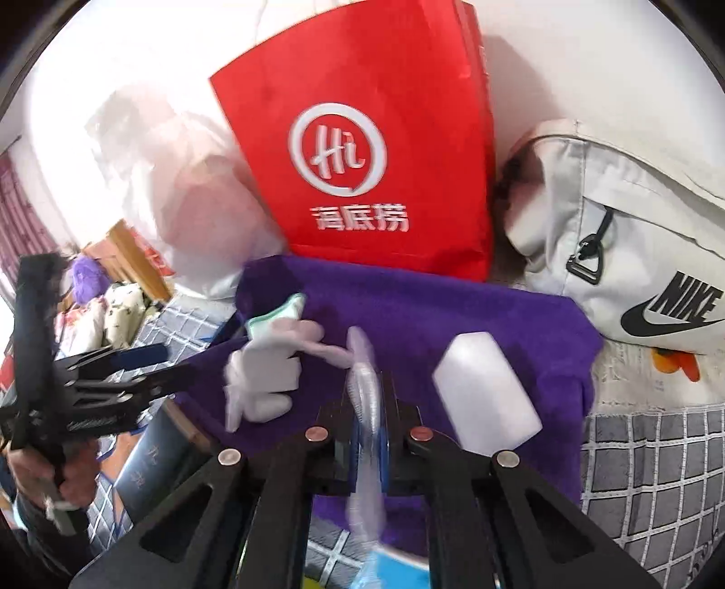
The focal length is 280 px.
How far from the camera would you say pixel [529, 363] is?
0.186m
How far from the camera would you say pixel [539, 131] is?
0.153m
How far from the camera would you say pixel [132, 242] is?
0.623m
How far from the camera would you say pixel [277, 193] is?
0.258m
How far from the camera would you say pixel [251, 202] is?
0.314m
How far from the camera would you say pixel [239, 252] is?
0.309m
